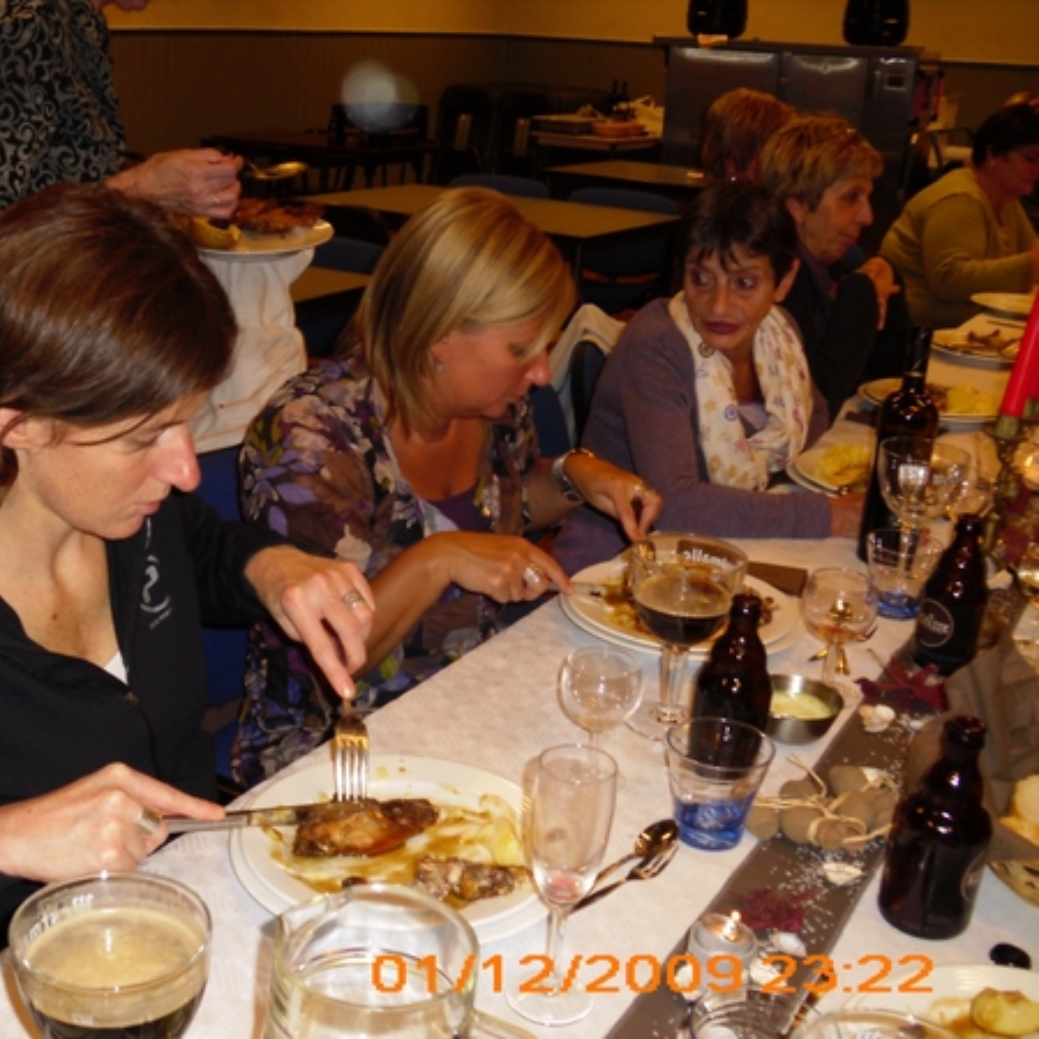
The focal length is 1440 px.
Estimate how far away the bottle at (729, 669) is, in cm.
135.5
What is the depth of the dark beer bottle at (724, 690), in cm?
135.5
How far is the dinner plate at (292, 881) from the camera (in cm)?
113.7
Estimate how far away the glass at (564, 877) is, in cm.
95.9
